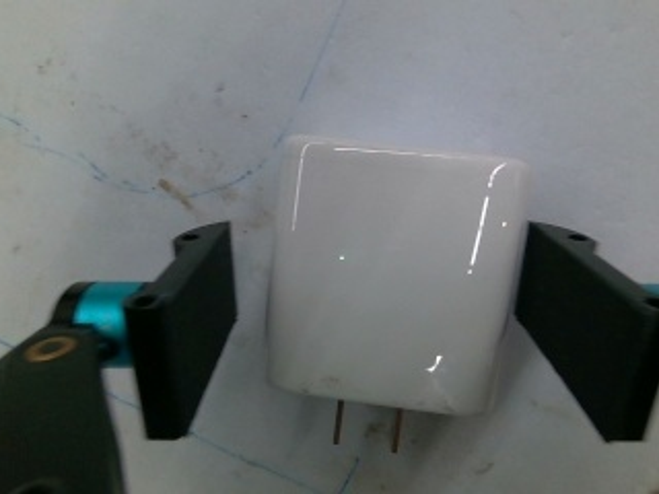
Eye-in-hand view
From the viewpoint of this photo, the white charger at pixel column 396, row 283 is 8.7 centimeters away.
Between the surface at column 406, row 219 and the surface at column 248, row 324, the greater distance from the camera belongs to the surface at column 248, row 324.
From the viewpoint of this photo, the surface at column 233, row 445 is 11.7 centimeters away.
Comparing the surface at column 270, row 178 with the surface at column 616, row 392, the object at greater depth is the surface at column 270, row 178.
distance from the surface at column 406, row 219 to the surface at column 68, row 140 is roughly 8.5 centimeters
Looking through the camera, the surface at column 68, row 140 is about 11.1 centimeters away.
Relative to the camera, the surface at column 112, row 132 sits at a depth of 11.0 centimeters.
